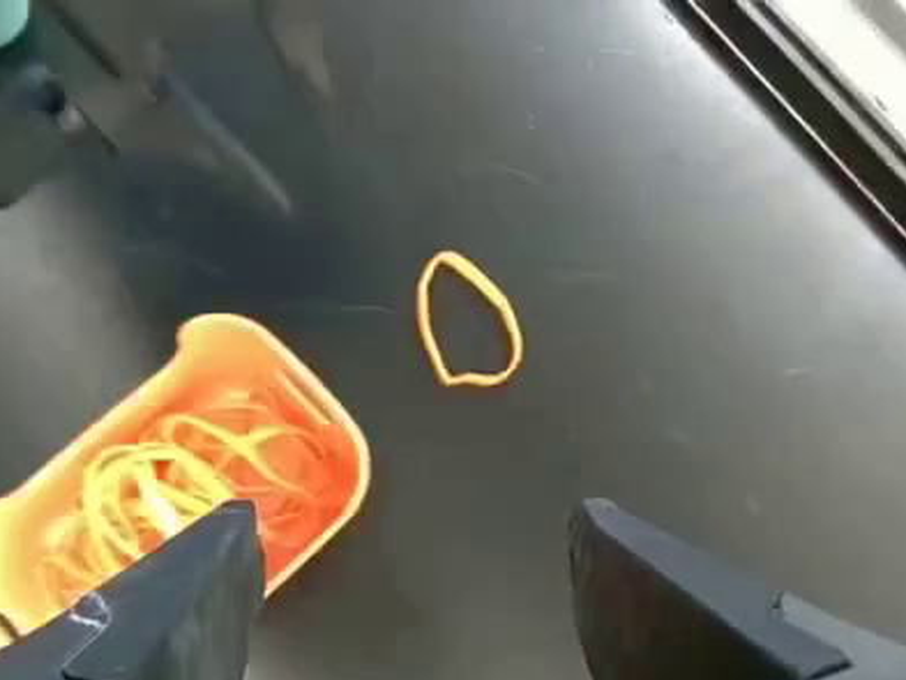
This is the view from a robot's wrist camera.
- quick check: the orange basket located at (164, 496) left or right of the tool tip
= left
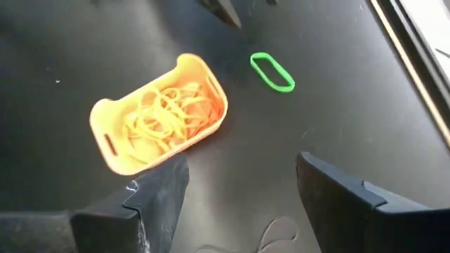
- quick check: the orange basket located at (162, 116) left or right of the tool tip
= left
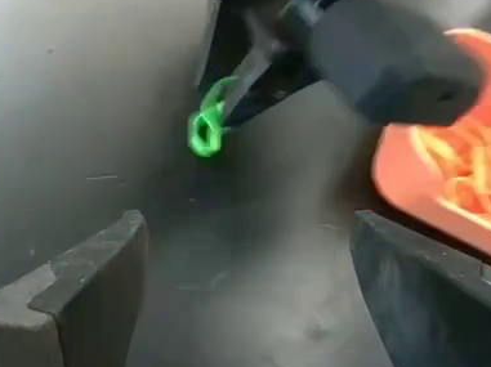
- quick check: the orange basket located at (437, 197) left or right of the tool tip
= right
